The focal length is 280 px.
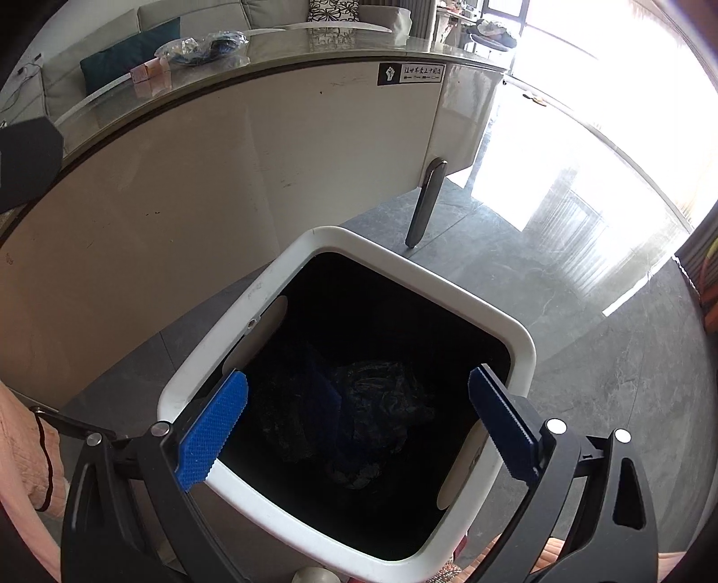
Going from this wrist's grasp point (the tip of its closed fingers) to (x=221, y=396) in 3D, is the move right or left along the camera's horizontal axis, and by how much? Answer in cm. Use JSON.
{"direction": "left", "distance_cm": 5.1}

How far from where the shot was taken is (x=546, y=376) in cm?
46.0

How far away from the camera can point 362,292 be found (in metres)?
0.23

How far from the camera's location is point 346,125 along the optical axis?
259 mm

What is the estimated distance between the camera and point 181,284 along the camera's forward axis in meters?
0.26

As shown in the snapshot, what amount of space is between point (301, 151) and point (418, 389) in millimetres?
303

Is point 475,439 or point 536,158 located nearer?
point 475,439

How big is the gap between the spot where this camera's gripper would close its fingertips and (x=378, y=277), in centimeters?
9.6

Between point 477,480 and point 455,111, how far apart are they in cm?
46.3

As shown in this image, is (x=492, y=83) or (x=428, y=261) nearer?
(x=492, y=83)

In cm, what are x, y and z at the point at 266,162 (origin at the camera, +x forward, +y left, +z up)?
(23.4, 8.9, 12.8)

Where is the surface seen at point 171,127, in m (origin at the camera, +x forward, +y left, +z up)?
(0.143, 0.141, 0.127)

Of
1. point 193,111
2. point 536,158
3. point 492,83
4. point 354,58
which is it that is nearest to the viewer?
point 193,111

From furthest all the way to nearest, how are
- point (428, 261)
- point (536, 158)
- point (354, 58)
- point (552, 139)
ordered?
1. point (552, 139)
2. point (536, 158)
3. point (428, 261)
4. point (354, 58)

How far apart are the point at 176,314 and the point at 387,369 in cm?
27.2

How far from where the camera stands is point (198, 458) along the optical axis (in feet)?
0.21

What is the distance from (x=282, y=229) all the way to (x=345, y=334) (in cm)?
14.8

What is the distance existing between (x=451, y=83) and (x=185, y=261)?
41.0 centimetres

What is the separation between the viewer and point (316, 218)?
13.69 inches

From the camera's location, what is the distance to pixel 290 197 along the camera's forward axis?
0.955ft

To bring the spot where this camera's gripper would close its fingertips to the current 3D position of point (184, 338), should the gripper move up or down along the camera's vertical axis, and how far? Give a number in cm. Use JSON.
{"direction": "down", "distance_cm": 4.8}

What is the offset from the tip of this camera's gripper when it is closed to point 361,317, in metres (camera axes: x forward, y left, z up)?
(0.135, -0.001, 0.015)

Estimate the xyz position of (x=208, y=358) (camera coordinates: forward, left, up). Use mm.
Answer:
(157, 98, -41)

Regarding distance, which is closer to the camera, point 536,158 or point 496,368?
point 496,368

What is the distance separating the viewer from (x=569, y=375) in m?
0.46

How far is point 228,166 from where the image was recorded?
0.21 meters

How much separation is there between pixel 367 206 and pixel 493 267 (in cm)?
37.1
